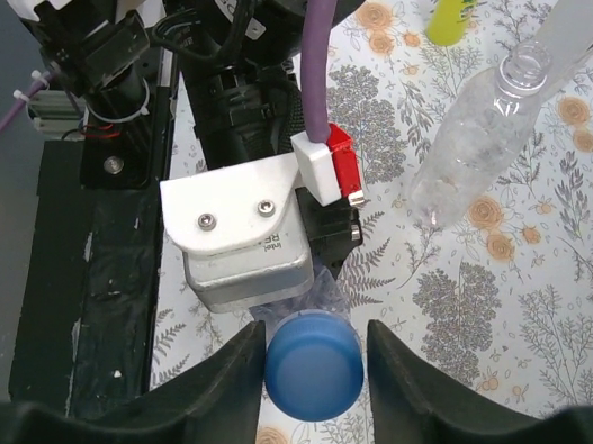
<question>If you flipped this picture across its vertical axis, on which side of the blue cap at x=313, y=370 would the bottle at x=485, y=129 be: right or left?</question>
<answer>left</answer>
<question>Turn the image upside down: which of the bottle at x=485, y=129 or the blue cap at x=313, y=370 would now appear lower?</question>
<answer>the bottle</answer>
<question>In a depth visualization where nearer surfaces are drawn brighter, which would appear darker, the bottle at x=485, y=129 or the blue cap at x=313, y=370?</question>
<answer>the bottle</answer>
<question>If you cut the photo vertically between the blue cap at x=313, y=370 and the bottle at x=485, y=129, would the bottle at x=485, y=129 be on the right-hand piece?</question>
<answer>yes</answer>
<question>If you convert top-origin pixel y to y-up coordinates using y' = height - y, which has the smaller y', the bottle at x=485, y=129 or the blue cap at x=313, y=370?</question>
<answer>the blue cap</answer>
